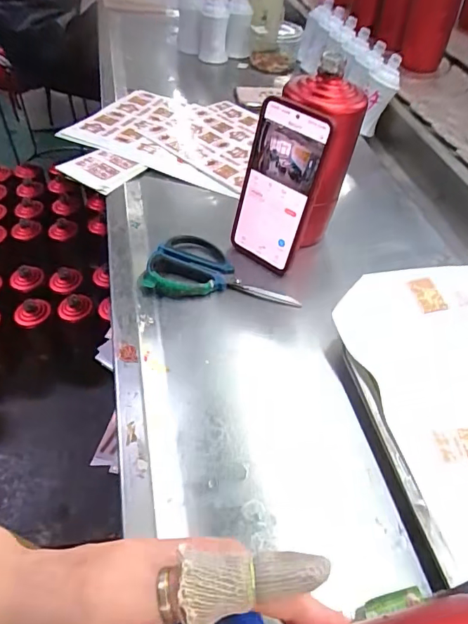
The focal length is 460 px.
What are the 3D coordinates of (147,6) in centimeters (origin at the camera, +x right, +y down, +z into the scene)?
(-22.3, -78.3, 117.7)

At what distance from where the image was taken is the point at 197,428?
1.242ft

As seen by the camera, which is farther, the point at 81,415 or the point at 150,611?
the point at 81,415

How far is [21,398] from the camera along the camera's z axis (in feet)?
3.45

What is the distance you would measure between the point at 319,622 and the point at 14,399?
39.79 inches

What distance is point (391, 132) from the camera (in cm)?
81.0

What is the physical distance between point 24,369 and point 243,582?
39.99 inches

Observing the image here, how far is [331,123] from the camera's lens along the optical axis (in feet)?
1.39

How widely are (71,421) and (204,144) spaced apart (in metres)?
0.71

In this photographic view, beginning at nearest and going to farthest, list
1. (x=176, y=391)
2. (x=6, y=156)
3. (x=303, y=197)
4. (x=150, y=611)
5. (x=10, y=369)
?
(x=150, y=611) → (x=176, y=391) → (x=303, y=197) → (x=10, y=369) → (x=6, y=156)

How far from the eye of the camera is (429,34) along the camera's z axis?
34.94 inches

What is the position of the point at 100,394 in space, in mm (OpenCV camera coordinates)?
(-315, 196, 1087)

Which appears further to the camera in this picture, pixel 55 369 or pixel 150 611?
pixel 55 369

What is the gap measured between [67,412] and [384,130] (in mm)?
896

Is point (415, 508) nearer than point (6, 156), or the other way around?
point (415, 508)

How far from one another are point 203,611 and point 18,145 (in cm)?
211.5

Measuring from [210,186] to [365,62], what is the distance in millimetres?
422

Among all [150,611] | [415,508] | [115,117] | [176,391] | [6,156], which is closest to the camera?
[150,611]

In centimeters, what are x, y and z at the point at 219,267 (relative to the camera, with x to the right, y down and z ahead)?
(-1.6, -4.9, 50.6)

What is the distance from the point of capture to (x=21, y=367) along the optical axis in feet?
3.50

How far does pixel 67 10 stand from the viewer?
1253 millimetres

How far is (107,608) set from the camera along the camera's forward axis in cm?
17.9

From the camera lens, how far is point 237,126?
0.78 metres
